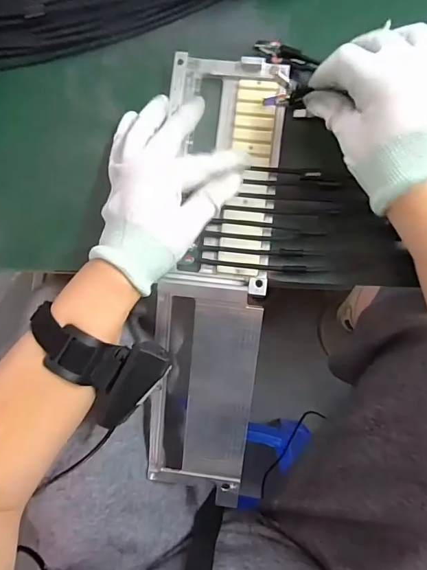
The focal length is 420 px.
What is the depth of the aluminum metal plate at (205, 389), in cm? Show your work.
Edge pixels: (210, 279), (183, 483)
Physical size ≈ 18.6 cm
Size in pixels = √((210 - 183)² + (483 - 279)²) = 206 px
Distance = focal length × physical size / size in pixels = 420 × 18.6 / 206 = 37.9 cm
